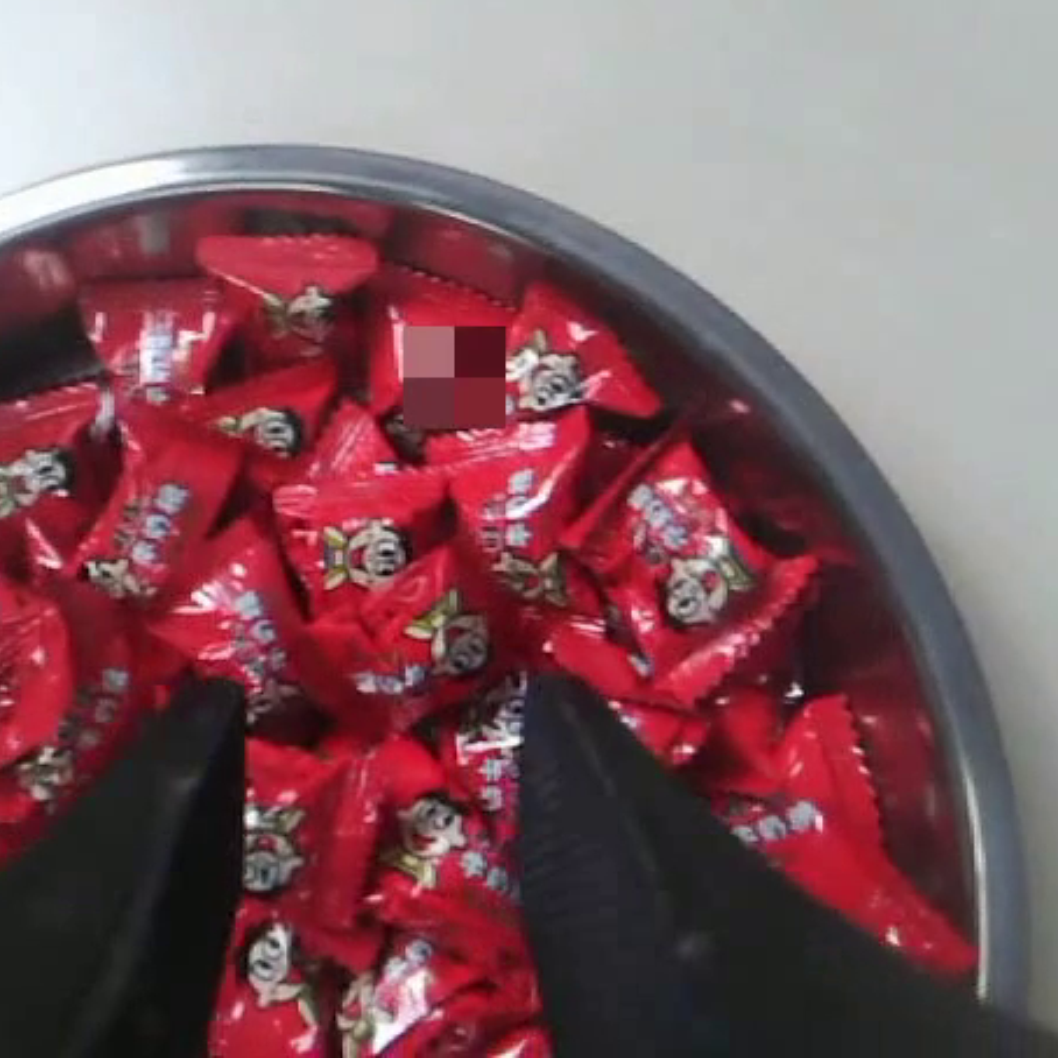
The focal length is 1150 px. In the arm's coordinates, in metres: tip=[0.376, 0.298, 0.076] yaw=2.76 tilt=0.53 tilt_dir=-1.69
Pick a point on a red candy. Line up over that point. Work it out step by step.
Red candy: at (157, 334)
Spot straight below the gripper: (436, 713)
Offset right in the image ≈ -0.053 m
Offset up in the image ≈ 0.065 m
Image right, in the arm's axes = (cos(yaw), sin(yaw)) = (cos(2.76), sin(2.76)) = (-0.928, 0.372)
Image up, in the arm's axes = (-sin(yaw), cos(yaw)) = (-0.372, -0.928)
Move = offset right · image right + offset up · image up = -0.053 · (-0.928, 0.372) + 0.065 · (-0.372, -0.928) = (0.025, -0.080) m
New position = tip + move = (0.376, 0.298) + (0.025, -0.080) = (0.401, 0.218) m
Distance to move = √(0.025² + (-0.080)²) = 0.084 m
Lined up before moving (within 0.02 m)? 0.084 ≥ 0.02, so no
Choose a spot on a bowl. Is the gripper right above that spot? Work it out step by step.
Bowl: at (884, 637)
Spot straight below the gripper: (436, 713)
Offset right in the image ≈ 0.067 m
Offset up in the image ≈ 0.014 m
Image right, in the arm's axes = (cos(yaw), sin(yaw)) = (cos(2.76), sin(2.76)) = (-0.928, 0.372)
Image up, in the arm's axes = (-sin(yaw), cos(yaw)) = (-0.372, -0.928)
Move = offset right · image right + offset up · image up = 0.067 · (-0.928, 0.372) + 0.014 · (-0.372, -0.928) = (-0.067, 0.012) m
New position = tip + move = (0.376, 0.298) + (-0.067, 0.012) = (0.309, 0.310) m
Distance to move = √((-0.067)² + 0.012²) = 0.068 m
Lined up (within 0.02 m)? 0.068 ≥ 0.02, so no
